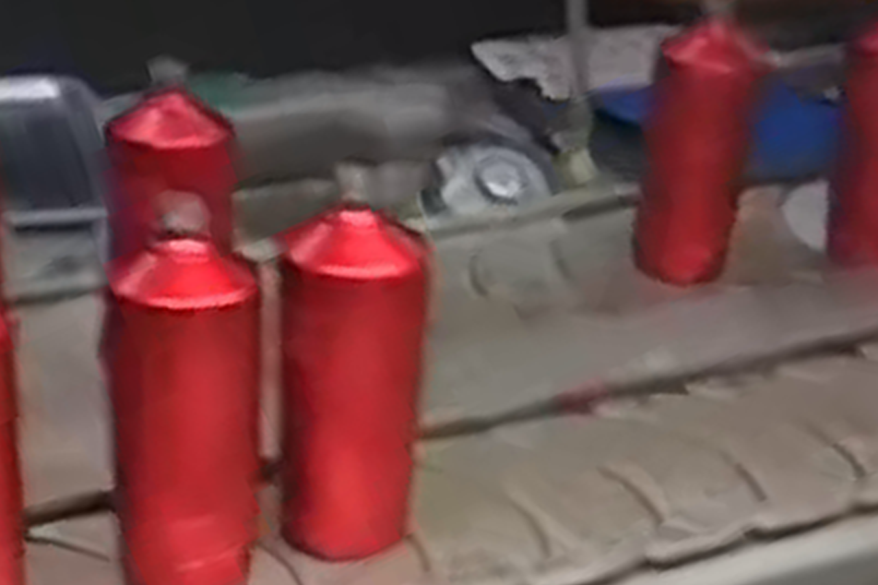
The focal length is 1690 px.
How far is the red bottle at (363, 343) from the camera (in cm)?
91.7
